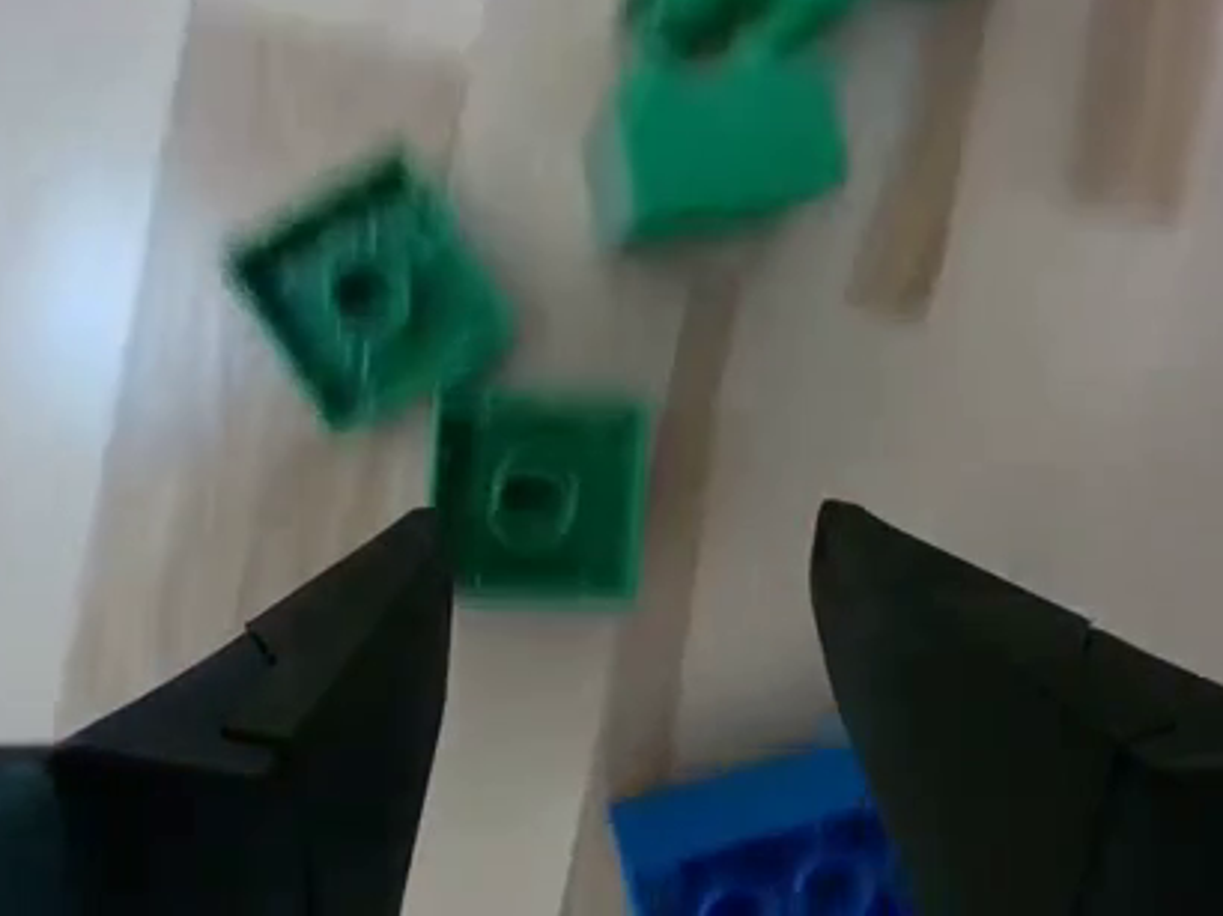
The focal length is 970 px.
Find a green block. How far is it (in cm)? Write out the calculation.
Position in the image: (368, 290)
Opposite edges: (312, 200), (436, 390)
Span in pixels = sqrt((436 - 312)**2 + (390 - 200)**2) = 227 px
True span ~ 3.2 cm
Depth = focal length * true span / span in pixels = 970 * 3.2 / 227 = 13.7 cm
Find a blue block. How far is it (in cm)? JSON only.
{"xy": [753, 842], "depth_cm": 15.5}
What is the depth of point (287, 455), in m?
0.160
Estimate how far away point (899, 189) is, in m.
0.168
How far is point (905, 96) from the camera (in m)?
0.167
